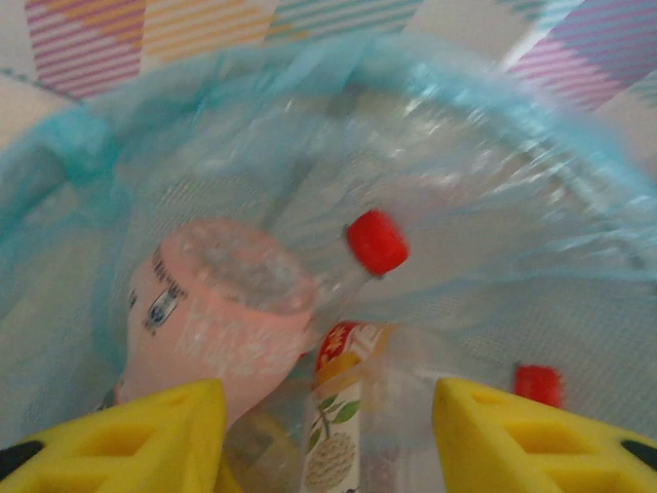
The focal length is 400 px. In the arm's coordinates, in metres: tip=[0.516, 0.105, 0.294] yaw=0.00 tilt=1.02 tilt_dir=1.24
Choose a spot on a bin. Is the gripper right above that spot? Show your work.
Bin: pixel (309, 93)
Spot straight below the gripper: (252, 419)
Error right in the image ≈ -0.013 m, after correcting for the viewing angle (in raw pixels, the point is right of the landing spot)
Error up in the image ≈ 0.075 m
Image right, in the arm's axes = (cos(yaw), sin(yaw)) = (cos(0.00), sin(0.00)) = (1.000, 0.000)
Image up, in the arm's axes = (-sin(yaw), cos(yaw)) = (0.000, 1.000)
Move = error right · image right + error up · image up = -0.013 · (1.000, 0.000) + 0.075 · (0.000, 1.000) = (-0.013, 0.075) m
Goal = tip + move = (0.516, 0.105) + (-0.013, 0.075) = (0.503, 0.180) m
Distance to move = √((-0.013)² + 0.075²) = 0.076 m
Lined up (within 0.02 m)? 0.076 ≥ 0.02, so no
